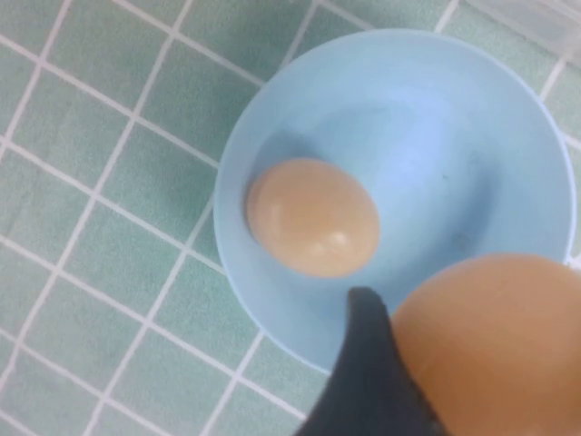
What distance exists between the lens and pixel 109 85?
240 mm

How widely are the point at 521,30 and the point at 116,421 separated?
0.794 ft

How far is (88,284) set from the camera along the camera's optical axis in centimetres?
25.3

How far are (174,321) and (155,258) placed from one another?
0.098 feet

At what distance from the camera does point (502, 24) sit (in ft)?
0.705

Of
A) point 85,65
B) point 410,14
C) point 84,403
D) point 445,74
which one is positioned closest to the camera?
point 445,74

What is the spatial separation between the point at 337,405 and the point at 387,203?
0.165 m

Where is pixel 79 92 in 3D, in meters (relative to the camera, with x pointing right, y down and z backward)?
(-0.089, -0.058, -0.243)

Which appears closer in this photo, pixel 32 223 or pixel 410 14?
pixel 410 14

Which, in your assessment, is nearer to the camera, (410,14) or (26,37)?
(410,14)

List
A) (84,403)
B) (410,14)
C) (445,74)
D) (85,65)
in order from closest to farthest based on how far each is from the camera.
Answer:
(445,74) < (410,14) < (85,65) < (84,403)

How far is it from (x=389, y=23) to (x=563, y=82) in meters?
0.071

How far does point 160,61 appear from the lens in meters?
0.236

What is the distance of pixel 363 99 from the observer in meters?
0.221

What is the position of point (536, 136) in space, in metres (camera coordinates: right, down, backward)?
(0.084, -0.029, -0.184)

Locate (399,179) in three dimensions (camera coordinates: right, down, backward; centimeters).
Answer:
(4.8, -1.9, -22.6)

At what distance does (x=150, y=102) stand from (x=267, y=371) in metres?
0.129

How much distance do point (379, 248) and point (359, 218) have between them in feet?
0.114

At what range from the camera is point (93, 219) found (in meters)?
0.249

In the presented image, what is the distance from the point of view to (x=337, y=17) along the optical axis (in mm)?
223

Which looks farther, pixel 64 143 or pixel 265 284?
pixel 64 143

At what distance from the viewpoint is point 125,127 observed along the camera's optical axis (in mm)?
242

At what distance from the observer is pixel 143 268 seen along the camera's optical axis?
24.9cm
